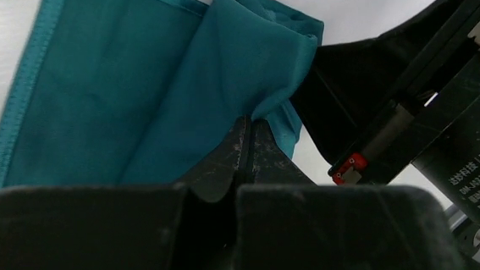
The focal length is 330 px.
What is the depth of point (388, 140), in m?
0.136
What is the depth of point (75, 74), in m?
0.158
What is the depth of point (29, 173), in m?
0.156
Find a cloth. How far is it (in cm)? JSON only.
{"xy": [138, 74], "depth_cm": 17.5}
